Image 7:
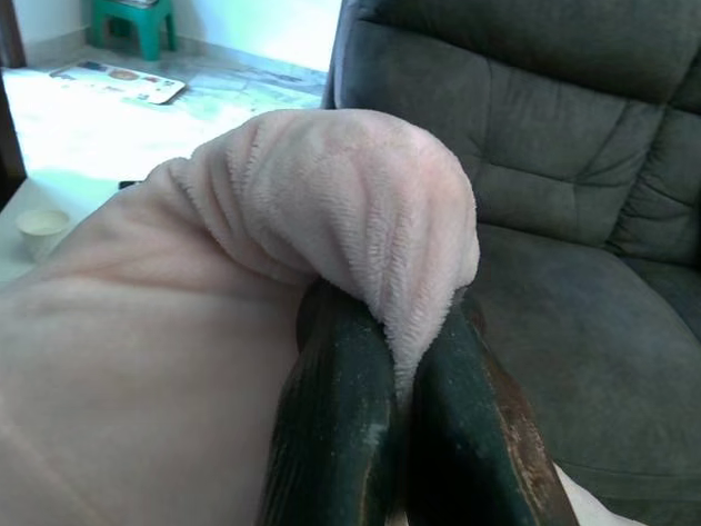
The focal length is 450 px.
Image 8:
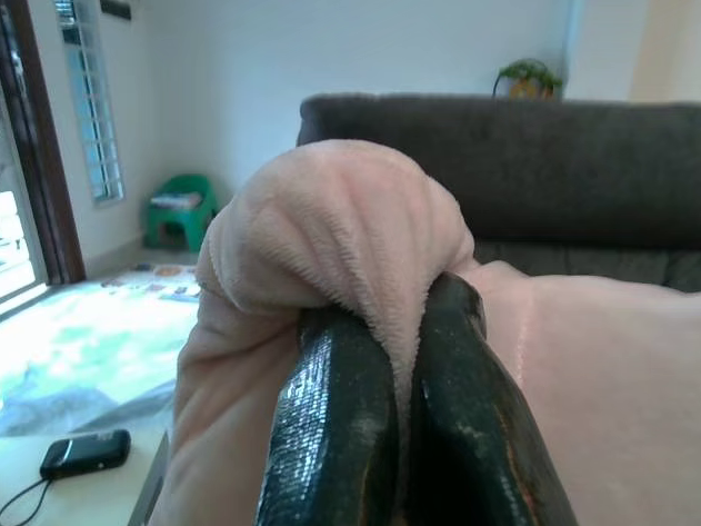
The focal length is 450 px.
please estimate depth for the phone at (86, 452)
~74 cm
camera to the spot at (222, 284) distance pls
~10 cm
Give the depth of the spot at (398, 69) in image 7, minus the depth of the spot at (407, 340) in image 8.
78 cm
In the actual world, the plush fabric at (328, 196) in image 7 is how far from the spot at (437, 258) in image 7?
~2 cm
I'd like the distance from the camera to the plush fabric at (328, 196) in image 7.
~7 cm
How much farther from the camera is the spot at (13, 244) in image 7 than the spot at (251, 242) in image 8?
67 cm
